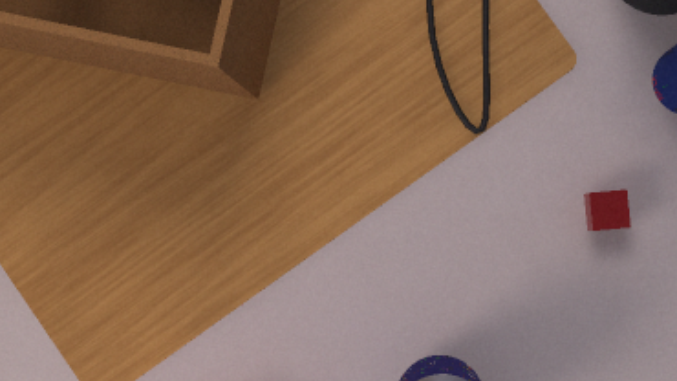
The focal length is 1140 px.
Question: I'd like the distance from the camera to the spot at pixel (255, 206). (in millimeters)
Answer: 856

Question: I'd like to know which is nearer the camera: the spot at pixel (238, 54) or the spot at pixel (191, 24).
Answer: spot at pixel (238, 54)

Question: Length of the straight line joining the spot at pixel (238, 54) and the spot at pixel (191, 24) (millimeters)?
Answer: 131

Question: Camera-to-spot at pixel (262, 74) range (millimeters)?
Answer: 852

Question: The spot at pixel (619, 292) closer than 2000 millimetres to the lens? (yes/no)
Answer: Yes.

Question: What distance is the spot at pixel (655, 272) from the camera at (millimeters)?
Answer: 835

